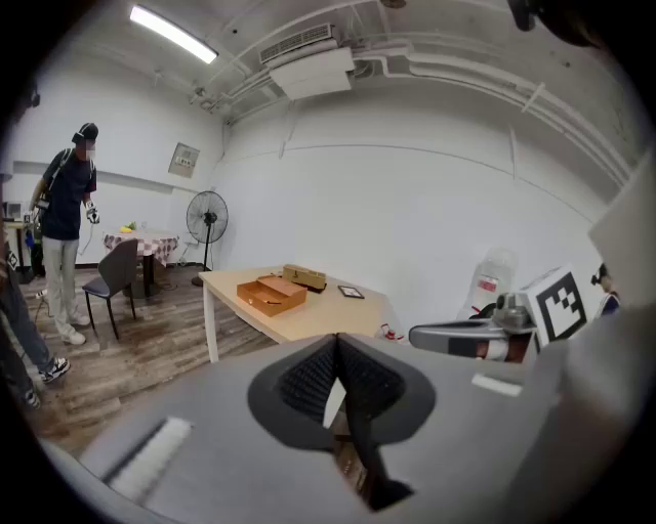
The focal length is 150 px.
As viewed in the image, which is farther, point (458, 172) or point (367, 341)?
point (458, 172)

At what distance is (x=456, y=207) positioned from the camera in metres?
1.04

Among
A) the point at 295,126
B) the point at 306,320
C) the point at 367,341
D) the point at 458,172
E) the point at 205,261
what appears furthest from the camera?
the point at 205,261

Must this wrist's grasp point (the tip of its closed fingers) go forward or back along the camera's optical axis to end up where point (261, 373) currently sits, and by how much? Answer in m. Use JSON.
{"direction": "back", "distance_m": 0.053}

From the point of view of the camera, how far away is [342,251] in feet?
4.76

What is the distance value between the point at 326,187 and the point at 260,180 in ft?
3.62

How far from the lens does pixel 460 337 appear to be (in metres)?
0.11

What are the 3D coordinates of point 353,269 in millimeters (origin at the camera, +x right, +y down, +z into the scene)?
(212, 84, 1415)

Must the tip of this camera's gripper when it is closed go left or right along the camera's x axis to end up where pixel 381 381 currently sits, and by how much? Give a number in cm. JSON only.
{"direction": "right", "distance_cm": 1.8}

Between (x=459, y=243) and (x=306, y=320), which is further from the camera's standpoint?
(x=459, y=243)

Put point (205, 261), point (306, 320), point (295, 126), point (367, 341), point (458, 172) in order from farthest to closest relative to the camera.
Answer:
1. point (205, 261)
2. point (295, 126)
3. point (458, 172)
4. point (306, 320)
5. point (367, 341)

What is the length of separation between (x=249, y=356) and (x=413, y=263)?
53.40 inches

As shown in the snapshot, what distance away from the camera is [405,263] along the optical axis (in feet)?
4.04

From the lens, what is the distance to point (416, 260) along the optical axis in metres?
1.19

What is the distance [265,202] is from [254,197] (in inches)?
11.21

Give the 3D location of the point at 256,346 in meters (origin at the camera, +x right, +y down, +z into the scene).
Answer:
(-0.695, 0.816, 1.272)

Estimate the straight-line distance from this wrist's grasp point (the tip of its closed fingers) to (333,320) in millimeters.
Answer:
625

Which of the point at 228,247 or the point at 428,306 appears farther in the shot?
the point at 228,247

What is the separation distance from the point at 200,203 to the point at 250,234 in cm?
118.4

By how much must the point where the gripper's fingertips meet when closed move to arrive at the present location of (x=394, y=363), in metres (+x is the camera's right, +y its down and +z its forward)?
(0.024, -0.002, -0.045)

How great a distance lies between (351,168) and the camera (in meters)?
1.41

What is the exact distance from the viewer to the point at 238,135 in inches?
89.42

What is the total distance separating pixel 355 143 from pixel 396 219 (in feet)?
3.09

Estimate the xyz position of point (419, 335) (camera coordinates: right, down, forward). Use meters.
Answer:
(0.102, 0.085, 0.152)

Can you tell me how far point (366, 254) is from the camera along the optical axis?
4.466 feet

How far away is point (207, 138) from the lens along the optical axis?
2064 mm

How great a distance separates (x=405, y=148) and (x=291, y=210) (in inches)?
53.29
